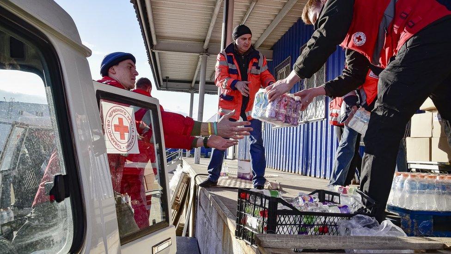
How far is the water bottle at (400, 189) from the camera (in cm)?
257.4
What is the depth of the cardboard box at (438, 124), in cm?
427.0
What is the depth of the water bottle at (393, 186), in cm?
264.0
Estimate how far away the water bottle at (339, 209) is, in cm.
192.7
